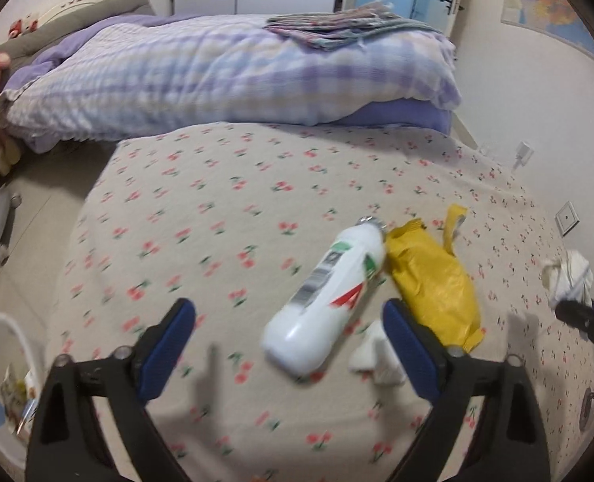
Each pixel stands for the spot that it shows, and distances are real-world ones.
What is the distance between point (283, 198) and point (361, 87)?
157mm

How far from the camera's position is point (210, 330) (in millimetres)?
140

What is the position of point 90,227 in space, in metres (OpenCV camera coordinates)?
(-0.203, -0.012, 0.176)

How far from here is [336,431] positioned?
0.366ft

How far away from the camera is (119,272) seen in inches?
5.96

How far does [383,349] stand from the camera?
129 millimetres

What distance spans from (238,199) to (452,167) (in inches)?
11.47

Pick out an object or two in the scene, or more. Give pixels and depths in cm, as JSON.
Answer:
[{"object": "yellow wrapper", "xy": [432, 279], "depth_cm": 16.6}, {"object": "tabletop", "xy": [227, 207], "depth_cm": 19.8}, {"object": "bottle", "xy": [328, 291], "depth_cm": 12.9}]

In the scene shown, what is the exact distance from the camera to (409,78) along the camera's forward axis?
8.26 inches

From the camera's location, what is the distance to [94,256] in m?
0.158

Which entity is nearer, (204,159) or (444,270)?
(444,270)

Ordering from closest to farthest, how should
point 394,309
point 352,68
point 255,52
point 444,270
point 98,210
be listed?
point 394,309 < point 444,270 < point 98,210 < point 352,68 < point 255,52

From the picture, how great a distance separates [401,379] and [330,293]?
3.08 inches

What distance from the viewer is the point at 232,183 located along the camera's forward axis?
0.215m

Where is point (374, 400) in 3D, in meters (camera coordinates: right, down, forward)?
(0.050, 0.101, 0.124)

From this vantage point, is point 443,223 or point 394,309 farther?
point 443,223

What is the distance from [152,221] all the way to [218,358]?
127 millimetres

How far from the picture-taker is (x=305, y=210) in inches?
8.09
